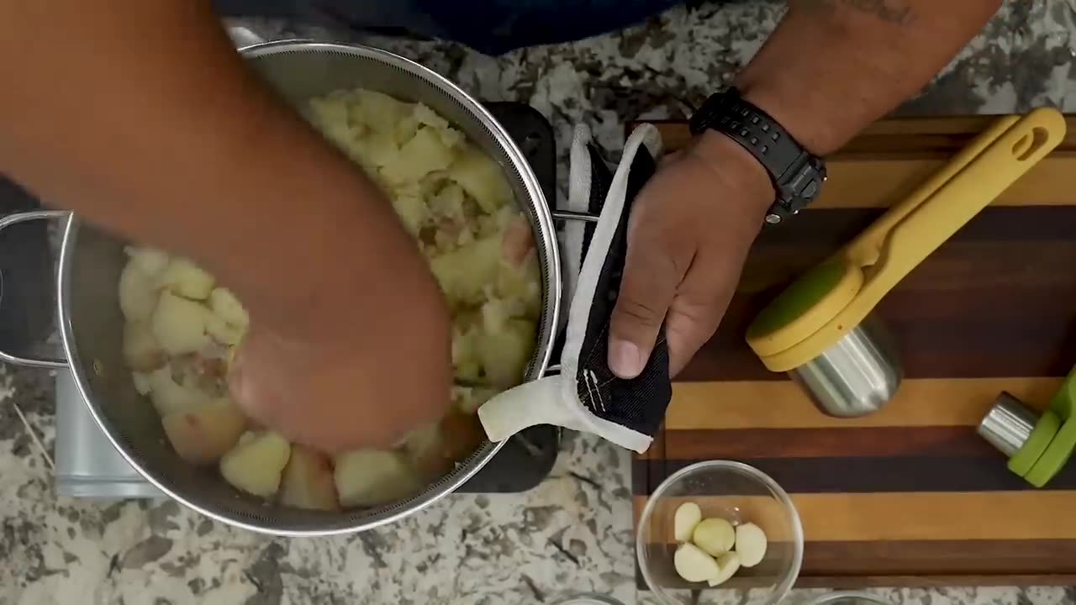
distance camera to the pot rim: 65.0 centimetres.
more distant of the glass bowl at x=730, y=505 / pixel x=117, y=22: The glass bowl at x=730, y=505.
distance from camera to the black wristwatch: 66.1 centimetres.
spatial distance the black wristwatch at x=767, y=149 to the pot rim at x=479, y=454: 22.9 centimetres.
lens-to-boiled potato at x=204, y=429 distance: 69.7 centimetres.
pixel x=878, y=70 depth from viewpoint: 65.1 centimetres.
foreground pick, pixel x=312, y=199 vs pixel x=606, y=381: Pixel x=312, y=199.
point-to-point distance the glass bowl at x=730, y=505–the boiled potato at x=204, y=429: 31.9 centimetres.
